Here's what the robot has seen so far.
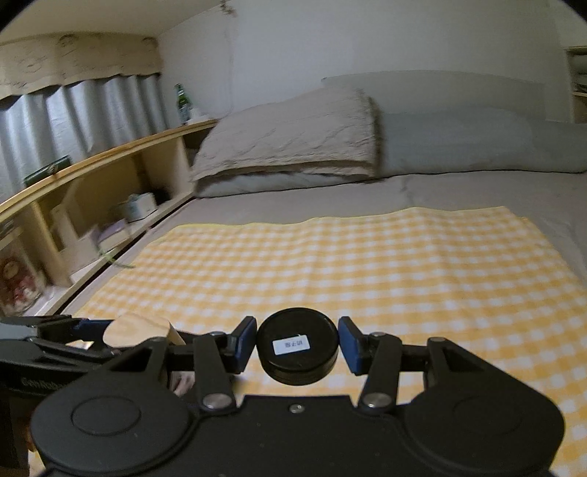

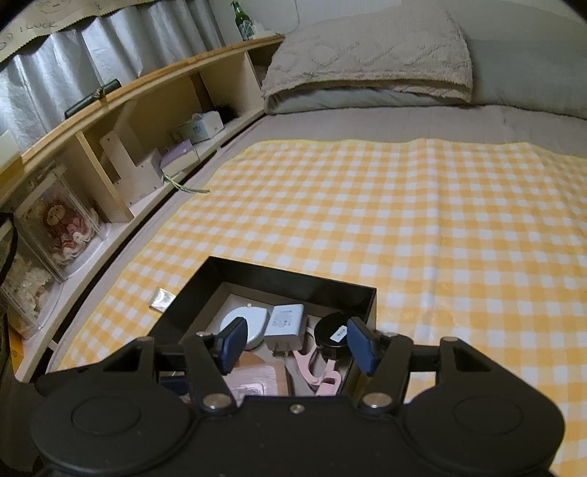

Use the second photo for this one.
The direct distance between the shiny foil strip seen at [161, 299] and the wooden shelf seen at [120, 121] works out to 48.9cm.
